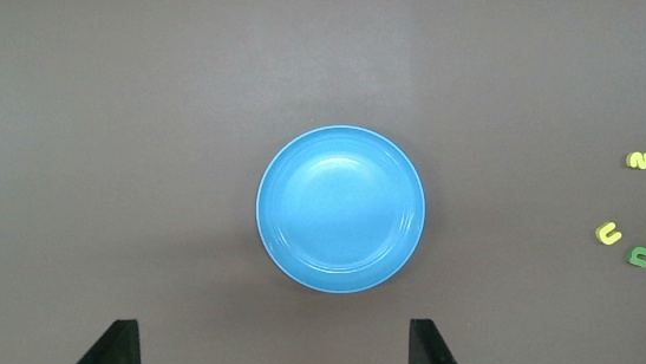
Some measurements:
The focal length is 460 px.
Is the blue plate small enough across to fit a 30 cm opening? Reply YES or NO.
YES.
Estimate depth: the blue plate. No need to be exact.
55 cm.
